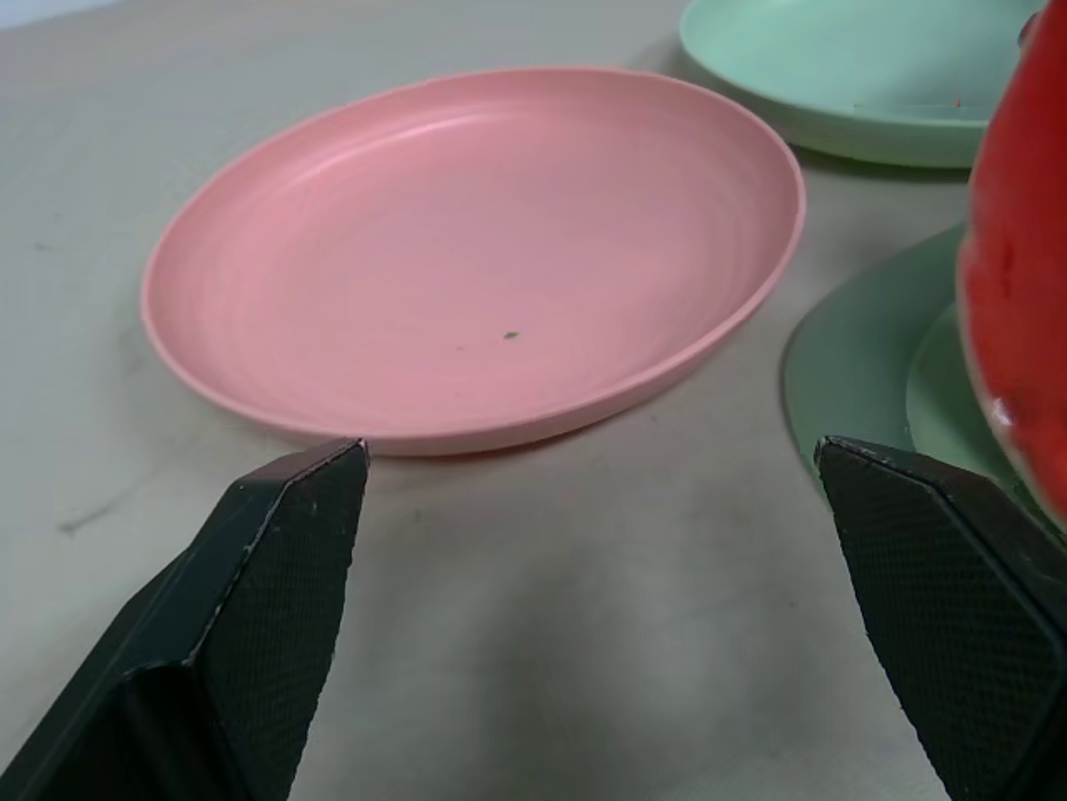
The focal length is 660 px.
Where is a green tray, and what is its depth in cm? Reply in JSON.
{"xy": [849, 361], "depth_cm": 16.2}
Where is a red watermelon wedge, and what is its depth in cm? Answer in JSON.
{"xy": [1021, 286], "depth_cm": 12.1}
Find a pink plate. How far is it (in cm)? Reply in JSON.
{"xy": [477, 251], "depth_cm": 22.0}
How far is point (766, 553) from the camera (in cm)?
13.7
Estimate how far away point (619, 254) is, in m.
0.210
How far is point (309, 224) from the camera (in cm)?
23.9
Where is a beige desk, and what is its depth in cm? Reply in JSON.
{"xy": [552, 618], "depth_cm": 13.4}
